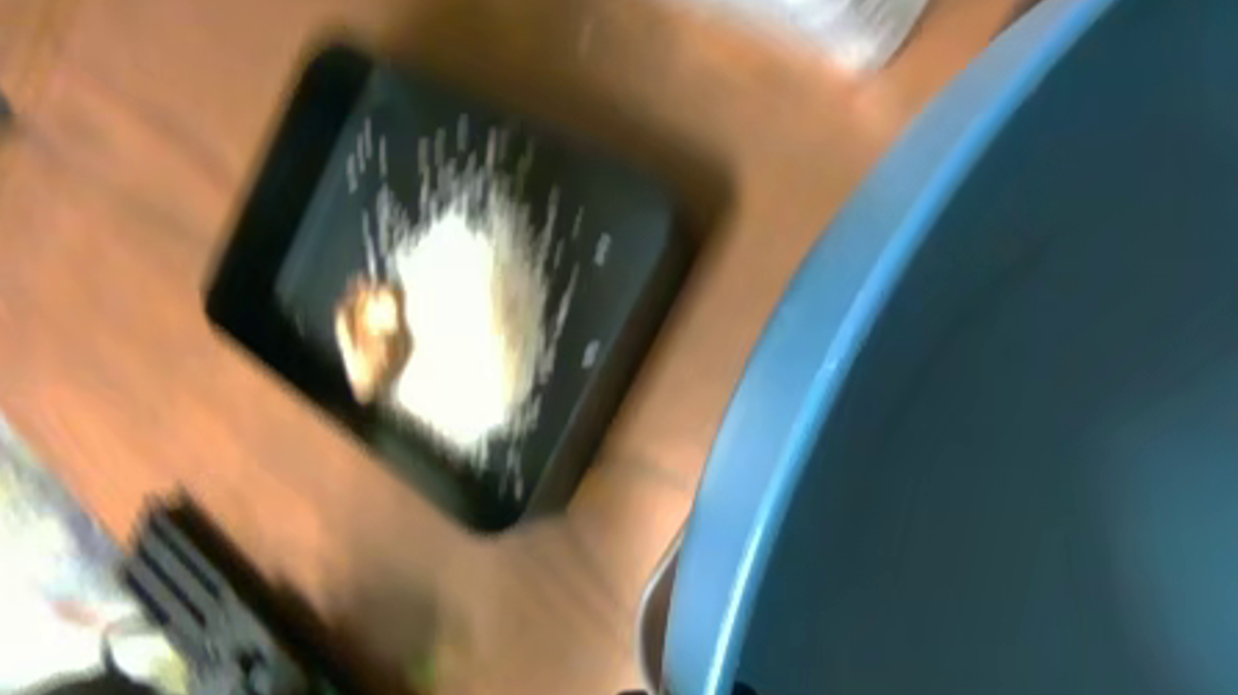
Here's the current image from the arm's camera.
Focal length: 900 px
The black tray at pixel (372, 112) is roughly 0.19 m across.
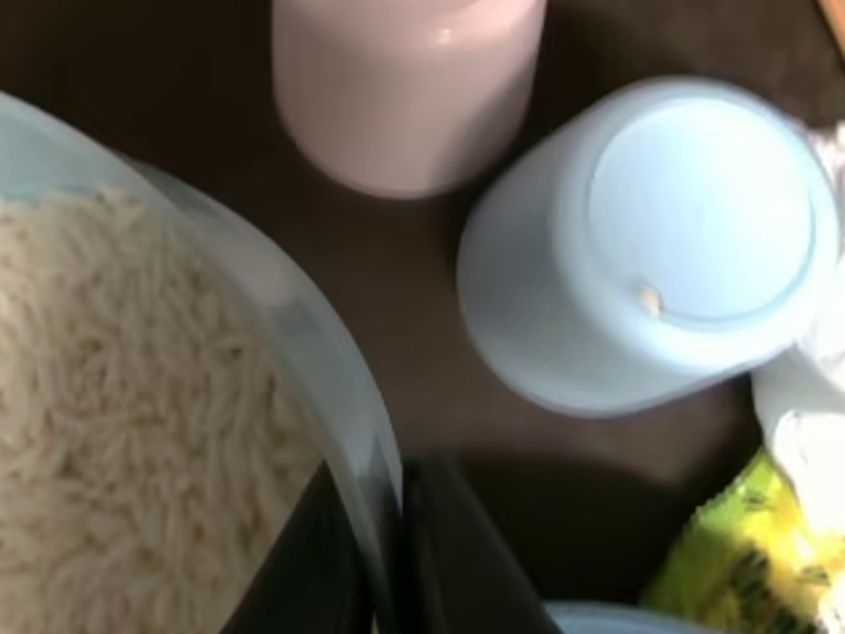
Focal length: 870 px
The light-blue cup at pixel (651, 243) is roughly 0.06 m across.
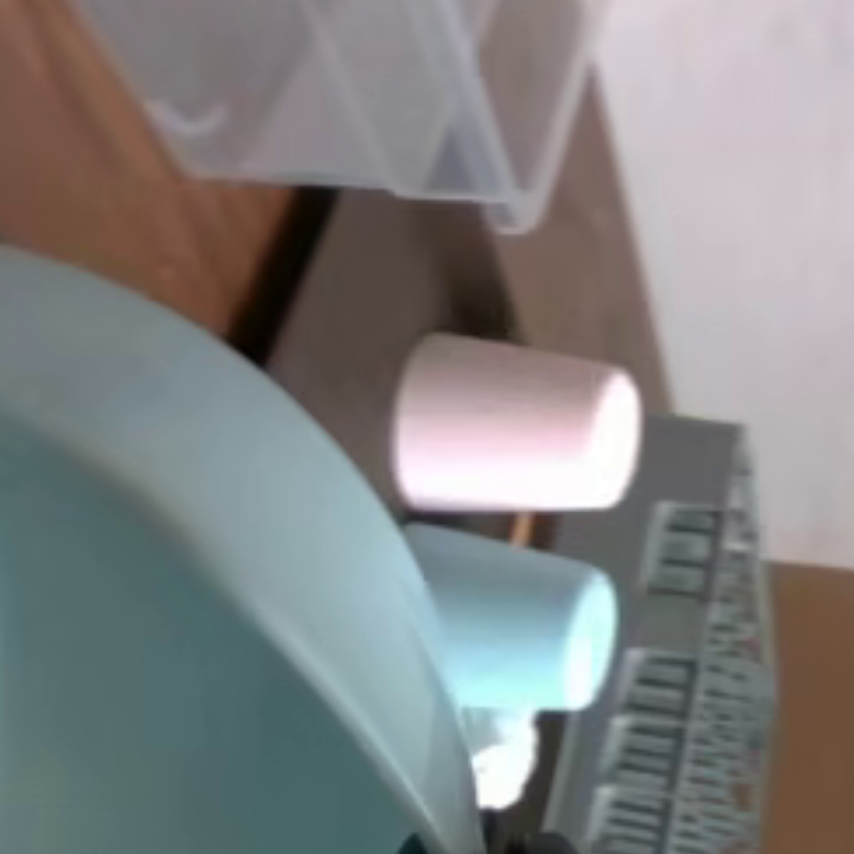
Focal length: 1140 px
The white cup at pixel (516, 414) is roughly 0.06 m across.
